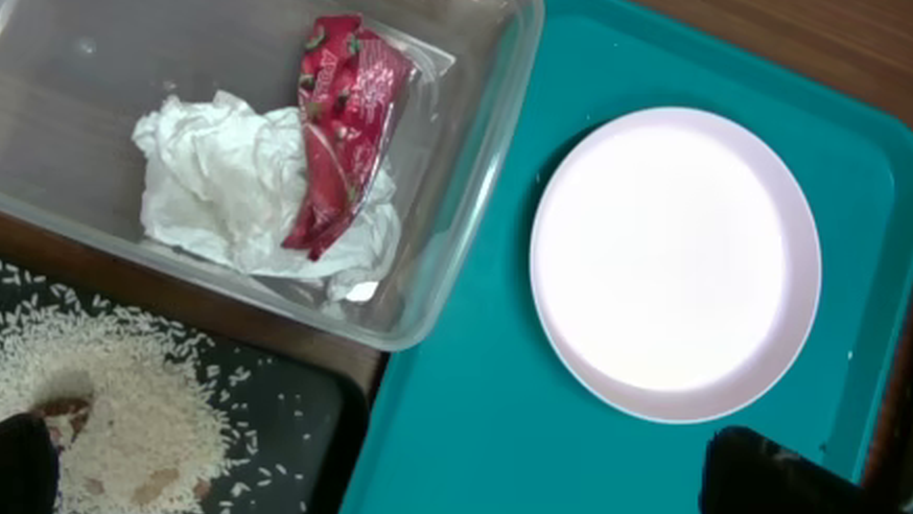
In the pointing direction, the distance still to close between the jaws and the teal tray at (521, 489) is 215 millimeters.
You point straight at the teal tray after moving 82 millimeters right and 249 millimeters down.
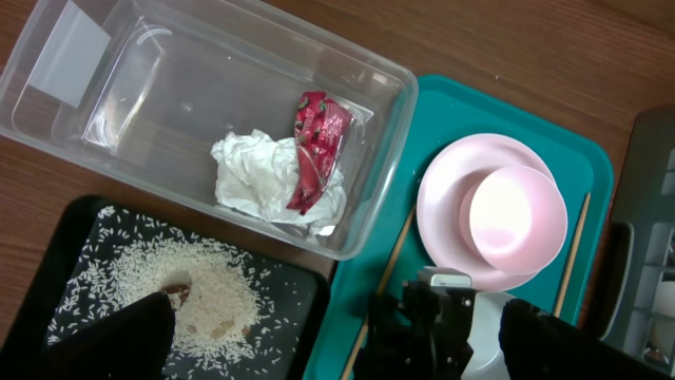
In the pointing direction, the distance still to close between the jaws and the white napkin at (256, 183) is 237 millimeters.
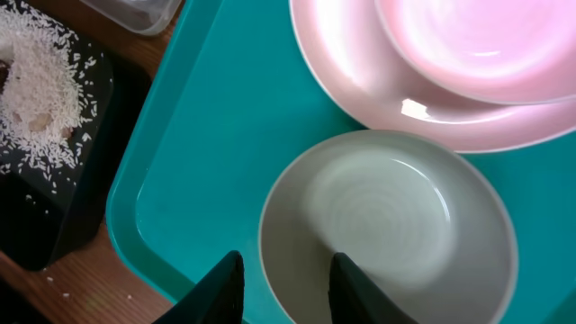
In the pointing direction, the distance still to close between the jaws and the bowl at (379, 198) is 83 millimeters.
